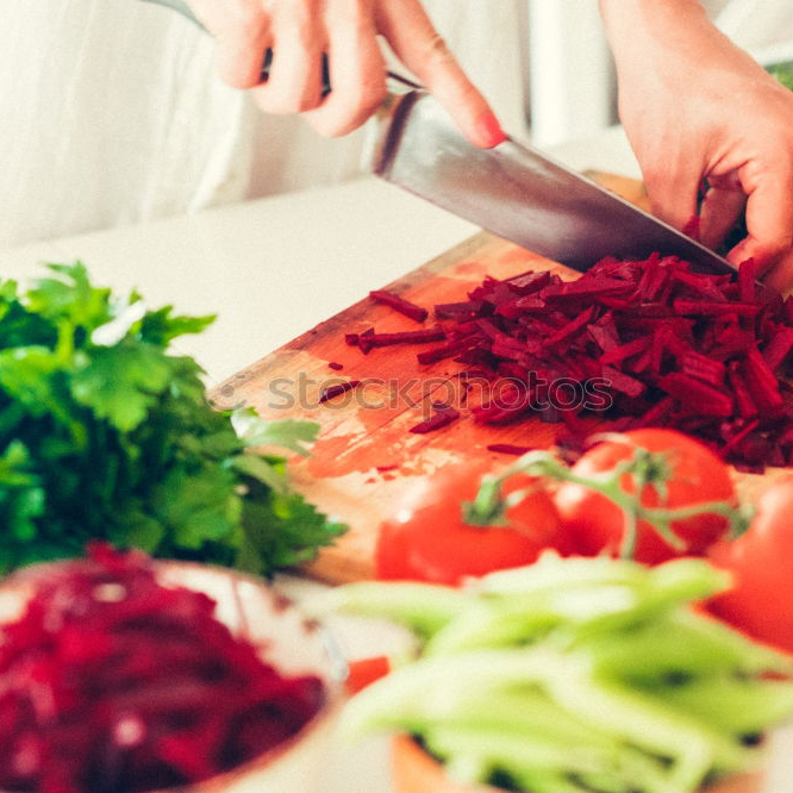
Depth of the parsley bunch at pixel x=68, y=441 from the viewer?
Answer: Around 65.2 centimetres.
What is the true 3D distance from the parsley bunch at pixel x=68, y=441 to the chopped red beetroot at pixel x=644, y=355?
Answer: Around 30.2 centimetres.
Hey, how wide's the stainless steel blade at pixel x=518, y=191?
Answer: Around 4.5 centimetres.
